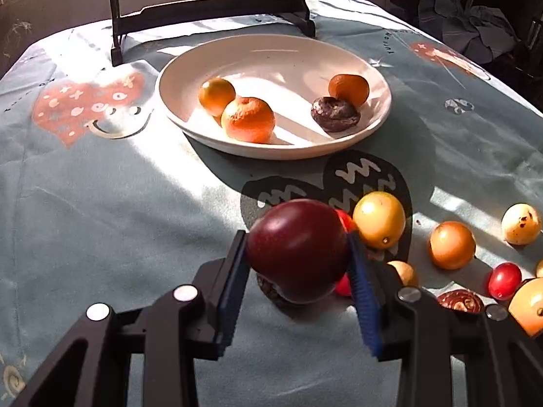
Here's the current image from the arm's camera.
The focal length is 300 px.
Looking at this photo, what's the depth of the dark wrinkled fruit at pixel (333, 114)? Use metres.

0.277 metres

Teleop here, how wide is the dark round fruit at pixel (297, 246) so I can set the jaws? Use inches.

1.4 inches

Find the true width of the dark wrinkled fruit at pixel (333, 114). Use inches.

1.8 inches

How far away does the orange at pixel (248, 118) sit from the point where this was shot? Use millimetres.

239 millimetres

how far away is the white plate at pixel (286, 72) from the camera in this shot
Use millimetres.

382 millimetres

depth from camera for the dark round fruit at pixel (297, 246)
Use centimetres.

9.7 centimetres

